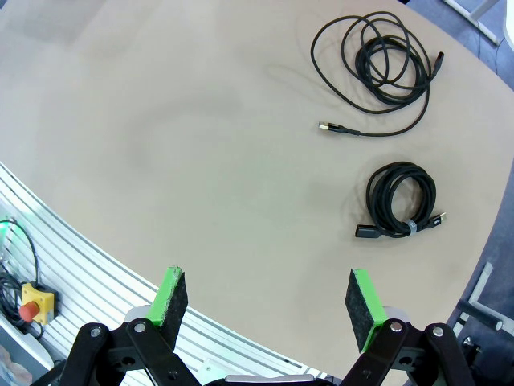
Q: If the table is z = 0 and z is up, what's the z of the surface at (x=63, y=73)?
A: It's 0.000 metres up.
